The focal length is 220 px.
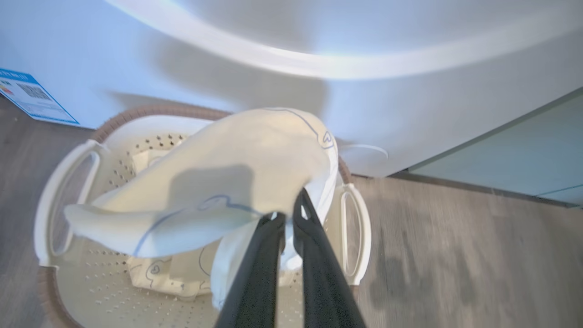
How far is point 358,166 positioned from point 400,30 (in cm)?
25.4

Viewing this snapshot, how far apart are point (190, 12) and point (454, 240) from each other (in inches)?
24.94

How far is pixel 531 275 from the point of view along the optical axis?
0.54 metres

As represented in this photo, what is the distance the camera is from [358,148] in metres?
0.33

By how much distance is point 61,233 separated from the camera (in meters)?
0.18

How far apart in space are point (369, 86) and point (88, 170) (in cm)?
28.6

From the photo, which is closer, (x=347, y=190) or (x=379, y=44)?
(x=379, y=44)

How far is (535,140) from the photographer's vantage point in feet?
0.93

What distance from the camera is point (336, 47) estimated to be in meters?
0.19

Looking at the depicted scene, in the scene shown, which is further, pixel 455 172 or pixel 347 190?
pixel 455 172

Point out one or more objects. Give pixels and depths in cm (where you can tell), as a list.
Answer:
- blue sticker (31,98)
- pale yellow bear-print garment (237,154)
- clothes (169,274): 26.5 cm
- cream basket (63,192): 18.4 cm

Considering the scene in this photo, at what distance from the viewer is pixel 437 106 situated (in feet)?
0.76

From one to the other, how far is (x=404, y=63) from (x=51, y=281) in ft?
1.14

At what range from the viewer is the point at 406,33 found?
175 mm

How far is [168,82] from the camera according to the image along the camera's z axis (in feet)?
0.73

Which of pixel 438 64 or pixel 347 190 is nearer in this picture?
pixel 438 64

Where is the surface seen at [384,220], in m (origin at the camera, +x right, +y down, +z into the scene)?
(0.190, 0.128, 0.456)

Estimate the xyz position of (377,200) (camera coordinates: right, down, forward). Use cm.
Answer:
(18.0, 9.0, 46.8)
